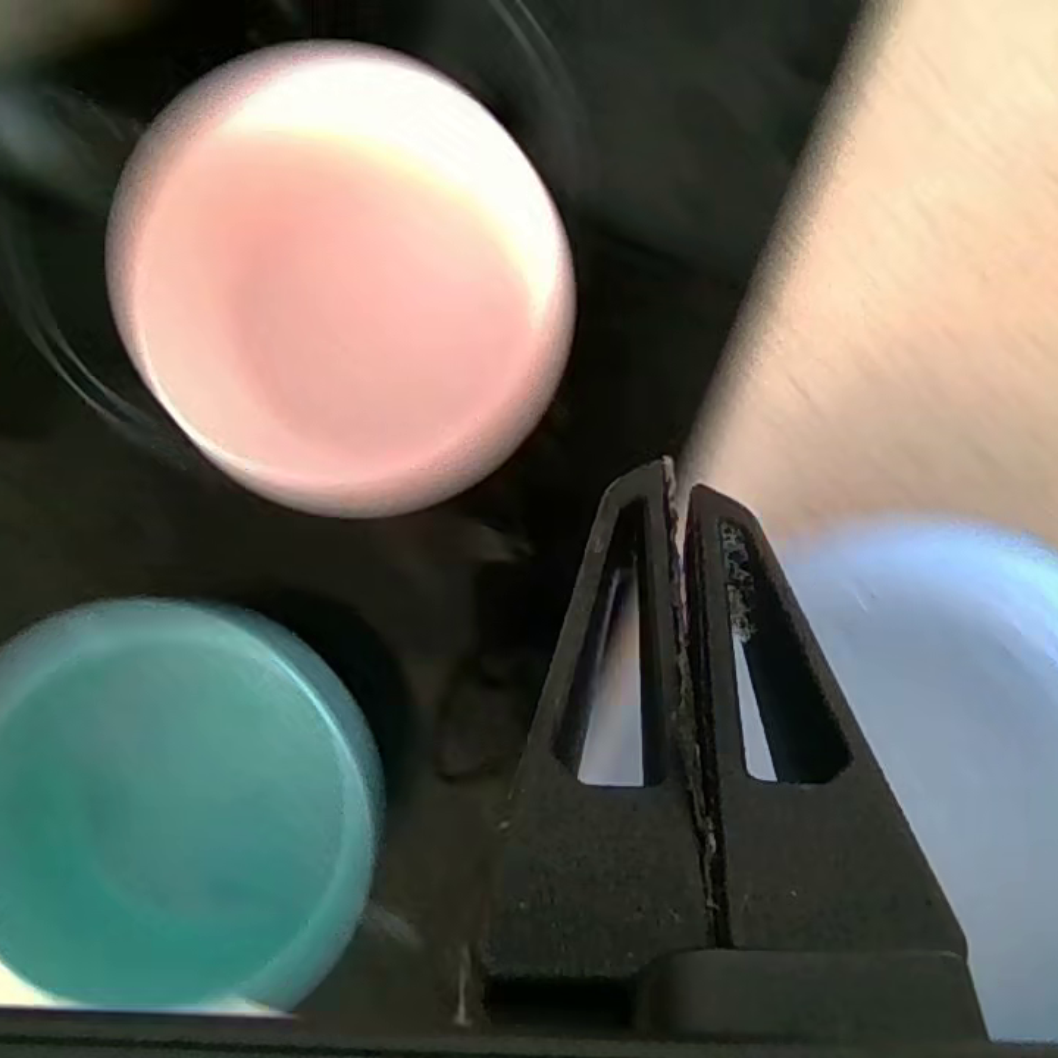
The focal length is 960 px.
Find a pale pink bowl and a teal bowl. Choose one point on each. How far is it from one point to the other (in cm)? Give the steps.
Pale pink bowl: at (343, 274), depth: about 29.6 cm
Teal bowl: at (153, 776), depth: about 29.3 cm
Offset in the image plane: about 16.6 cm
Depth offset = 29.6 - 29.3 = 0.3 cm
Total distance = sqrt(offset in the image plane^2 + depth offset^2) = sqrt(16.6^2 + 0.3^2) = 16.6 cm
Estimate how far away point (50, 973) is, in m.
0.264
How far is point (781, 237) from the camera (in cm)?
32.3
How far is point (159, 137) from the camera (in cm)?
30.4
